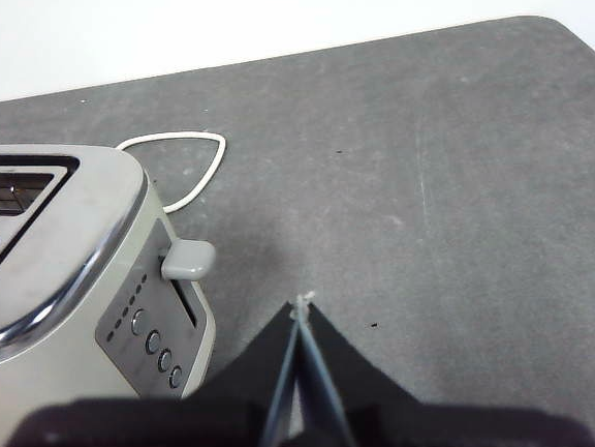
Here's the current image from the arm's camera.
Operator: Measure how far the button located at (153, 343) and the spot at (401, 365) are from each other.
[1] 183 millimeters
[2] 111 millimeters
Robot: [1]
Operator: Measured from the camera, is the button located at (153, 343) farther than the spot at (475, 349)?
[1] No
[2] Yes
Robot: [1]
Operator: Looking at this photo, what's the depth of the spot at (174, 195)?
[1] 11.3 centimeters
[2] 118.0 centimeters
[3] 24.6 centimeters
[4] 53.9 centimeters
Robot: [4]
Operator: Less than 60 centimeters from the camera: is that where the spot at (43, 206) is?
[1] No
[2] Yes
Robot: [2]
